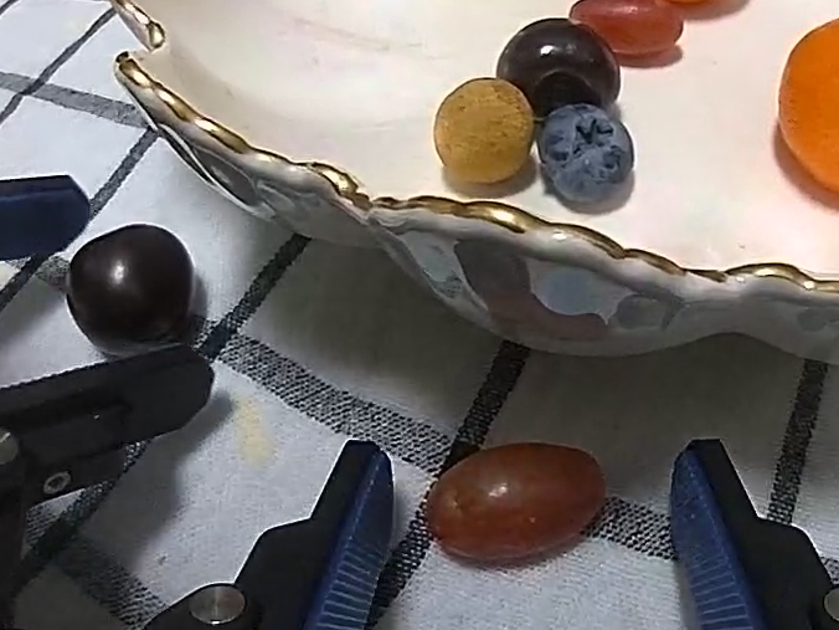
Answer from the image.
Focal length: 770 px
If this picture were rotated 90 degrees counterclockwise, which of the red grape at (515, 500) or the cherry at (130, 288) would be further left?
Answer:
the cherry
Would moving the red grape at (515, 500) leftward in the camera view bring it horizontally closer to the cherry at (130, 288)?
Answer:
yes
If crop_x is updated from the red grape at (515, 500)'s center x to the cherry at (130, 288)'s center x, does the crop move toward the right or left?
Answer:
left
